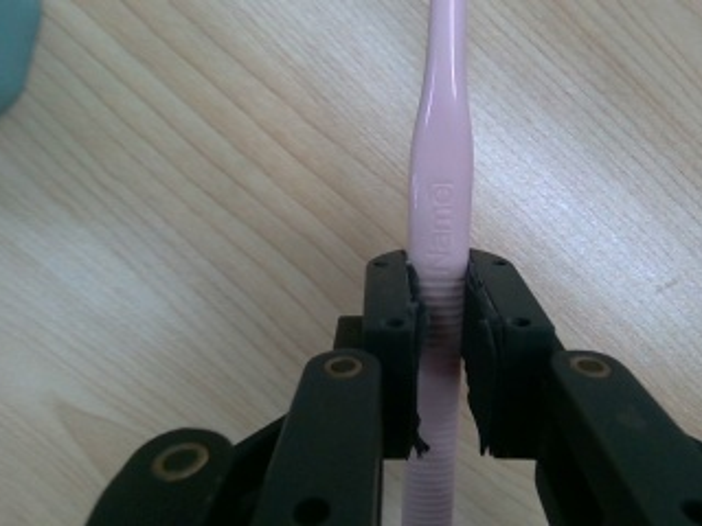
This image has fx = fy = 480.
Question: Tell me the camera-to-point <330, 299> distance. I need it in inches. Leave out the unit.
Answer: 6.3

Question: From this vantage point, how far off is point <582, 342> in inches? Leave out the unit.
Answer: 5.8

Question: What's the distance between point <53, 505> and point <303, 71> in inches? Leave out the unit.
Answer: 6.9

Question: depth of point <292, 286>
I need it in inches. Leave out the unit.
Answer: 6.3

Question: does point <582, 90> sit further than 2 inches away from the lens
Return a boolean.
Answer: True

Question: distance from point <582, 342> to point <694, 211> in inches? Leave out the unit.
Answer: 2.1

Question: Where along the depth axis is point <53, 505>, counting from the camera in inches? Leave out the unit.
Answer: 7.1

